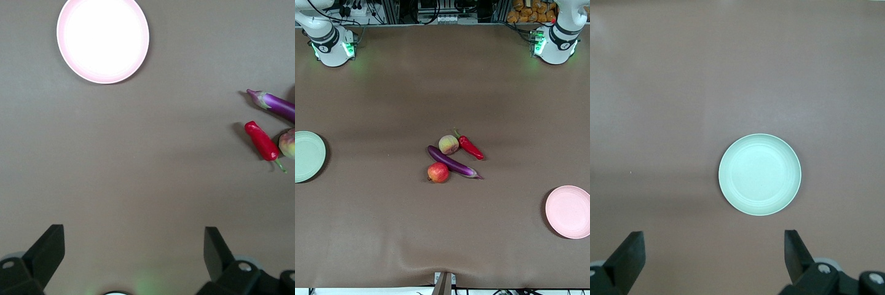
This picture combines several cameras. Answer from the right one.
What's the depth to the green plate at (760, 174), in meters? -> about 0.667 m
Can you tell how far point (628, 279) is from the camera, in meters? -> about 0.123 m
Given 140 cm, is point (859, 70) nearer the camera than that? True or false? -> true
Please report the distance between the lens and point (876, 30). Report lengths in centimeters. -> about 66.2 cm
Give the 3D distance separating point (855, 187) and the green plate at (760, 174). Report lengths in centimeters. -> about 27.2 cm
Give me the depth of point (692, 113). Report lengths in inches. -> about 26.2 in
